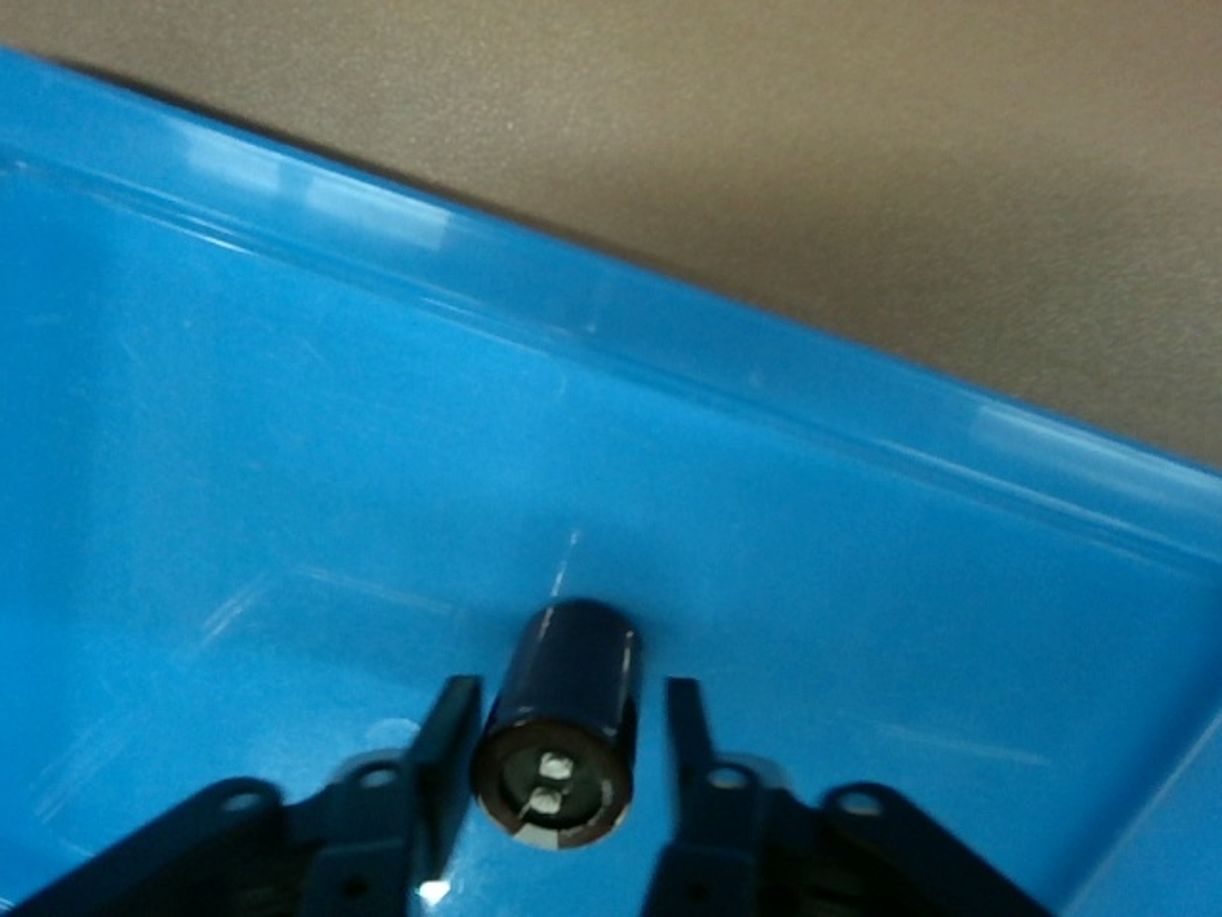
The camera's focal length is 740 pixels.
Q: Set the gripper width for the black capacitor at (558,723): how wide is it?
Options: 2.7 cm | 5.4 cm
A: 2.7 cm
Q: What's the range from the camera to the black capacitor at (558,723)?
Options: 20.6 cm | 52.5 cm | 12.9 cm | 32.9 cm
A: 12.9 cm
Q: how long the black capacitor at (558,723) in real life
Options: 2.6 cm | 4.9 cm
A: 4.9 cm
